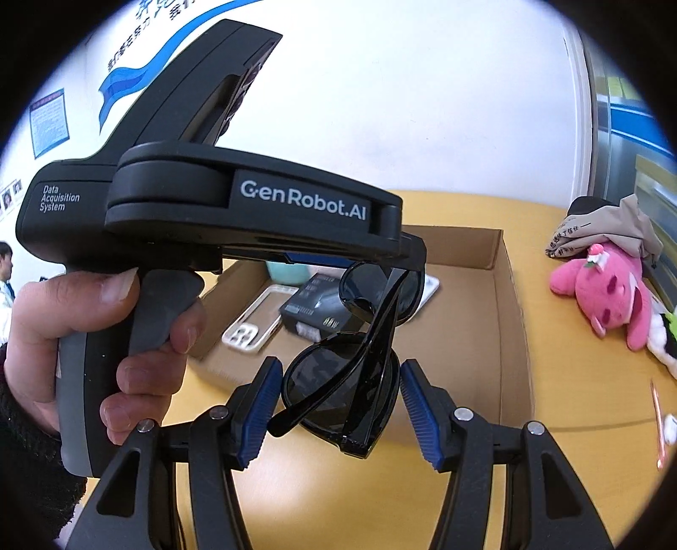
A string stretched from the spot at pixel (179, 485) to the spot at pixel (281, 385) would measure 28 centimeters.
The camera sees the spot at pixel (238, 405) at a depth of 8 centimeters.
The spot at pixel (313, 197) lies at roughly 6 centimeters from the camera.
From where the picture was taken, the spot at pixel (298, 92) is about 74 centimeters away.
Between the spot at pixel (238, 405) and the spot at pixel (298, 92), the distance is 103 centimeters.
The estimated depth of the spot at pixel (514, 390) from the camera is 21 centimeters.
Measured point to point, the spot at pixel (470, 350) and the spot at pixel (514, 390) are 10 centimeters apart.
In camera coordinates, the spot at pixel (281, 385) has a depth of 12 centimeters.
